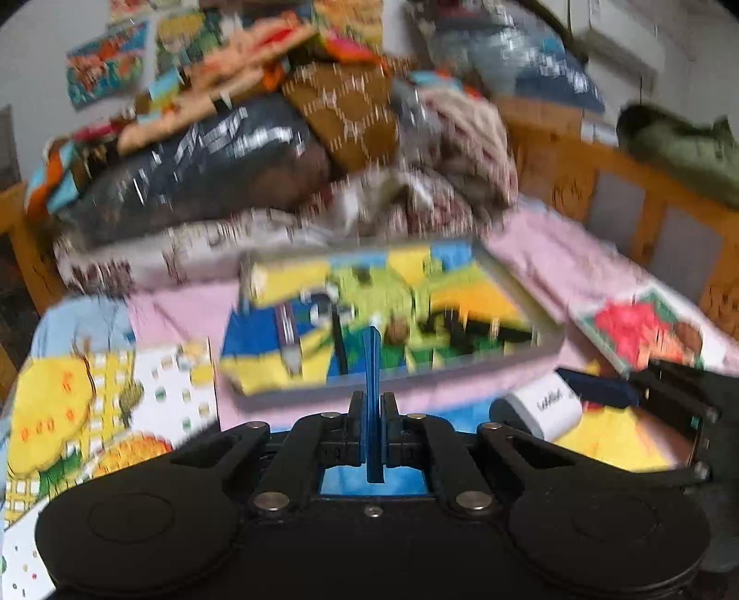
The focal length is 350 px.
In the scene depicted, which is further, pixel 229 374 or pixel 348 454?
pixel 229 374

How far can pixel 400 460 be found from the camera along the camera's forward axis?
0.324ft

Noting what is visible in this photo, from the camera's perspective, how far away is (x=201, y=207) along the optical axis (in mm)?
455

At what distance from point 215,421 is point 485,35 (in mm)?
1199

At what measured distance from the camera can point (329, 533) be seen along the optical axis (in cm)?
5.2

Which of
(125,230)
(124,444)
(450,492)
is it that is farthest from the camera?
(125,230)

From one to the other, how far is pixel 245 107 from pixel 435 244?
0.383 m

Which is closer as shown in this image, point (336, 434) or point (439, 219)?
point (336, 434)

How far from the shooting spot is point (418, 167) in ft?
2.146

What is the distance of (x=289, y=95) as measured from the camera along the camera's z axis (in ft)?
1.587

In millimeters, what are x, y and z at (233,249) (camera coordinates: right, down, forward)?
(-200, -99, 458)

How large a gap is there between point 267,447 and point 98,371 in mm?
337

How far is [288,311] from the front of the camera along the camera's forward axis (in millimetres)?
411

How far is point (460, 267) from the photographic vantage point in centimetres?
51.4

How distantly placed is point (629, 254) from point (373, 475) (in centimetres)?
70.6

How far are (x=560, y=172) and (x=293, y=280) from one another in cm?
66.8

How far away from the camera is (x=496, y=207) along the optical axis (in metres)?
0.609

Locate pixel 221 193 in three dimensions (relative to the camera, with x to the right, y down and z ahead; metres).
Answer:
(-0.229, -0.189, 0.460)

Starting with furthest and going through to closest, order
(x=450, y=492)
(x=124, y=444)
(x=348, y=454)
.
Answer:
(x=124, y=444)
(x=348, y=454)
(x=450, y=492)

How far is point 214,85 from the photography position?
424 millimetres

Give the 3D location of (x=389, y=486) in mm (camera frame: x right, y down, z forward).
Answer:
(13, 133, 253)

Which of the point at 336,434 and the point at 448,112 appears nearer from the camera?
the point at 336,434

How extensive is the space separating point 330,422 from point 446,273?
42.4 cm
